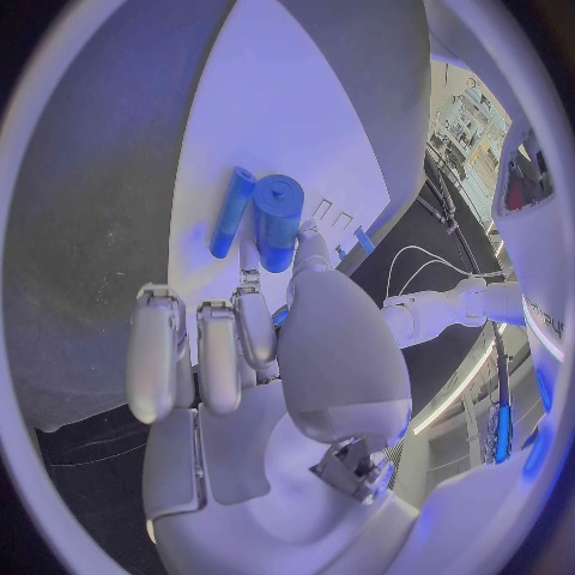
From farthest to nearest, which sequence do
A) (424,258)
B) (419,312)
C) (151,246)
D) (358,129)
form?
(424,258) > (419,312) > (358,129) > (151,246)

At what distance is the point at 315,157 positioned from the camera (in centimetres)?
10.7

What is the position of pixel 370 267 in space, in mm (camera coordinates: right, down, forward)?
(452, -79, 745)

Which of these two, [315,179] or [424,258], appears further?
[424,258]

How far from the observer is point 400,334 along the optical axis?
33.0 cm

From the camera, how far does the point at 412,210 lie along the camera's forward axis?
560 millimetres

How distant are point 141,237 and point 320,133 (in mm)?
130

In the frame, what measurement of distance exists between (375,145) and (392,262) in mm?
685

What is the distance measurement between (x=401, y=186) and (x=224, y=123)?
1.284ft

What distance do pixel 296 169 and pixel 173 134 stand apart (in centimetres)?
8.3

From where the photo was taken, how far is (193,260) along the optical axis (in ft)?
0.37

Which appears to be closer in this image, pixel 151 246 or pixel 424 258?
pixel 151 246

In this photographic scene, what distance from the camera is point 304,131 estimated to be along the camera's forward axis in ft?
0.28

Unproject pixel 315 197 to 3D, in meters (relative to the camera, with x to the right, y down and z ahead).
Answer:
(0.032, -0.069, 0.143)

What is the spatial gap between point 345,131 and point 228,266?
0.14 metres

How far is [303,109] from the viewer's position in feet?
0.24

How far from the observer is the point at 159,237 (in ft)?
0.28

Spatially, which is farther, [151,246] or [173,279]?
[173,279]

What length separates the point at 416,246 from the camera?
1.926ft

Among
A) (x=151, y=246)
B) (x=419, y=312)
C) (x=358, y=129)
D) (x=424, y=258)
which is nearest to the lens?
(x=151, y=246)

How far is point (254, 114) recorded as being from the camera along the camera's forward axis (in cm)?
6.4

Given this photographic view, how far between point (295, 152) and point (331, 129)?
0.03 m

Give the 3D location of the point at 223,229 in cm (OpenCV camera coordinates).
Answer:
(-3.7, -2.9, 9.5)
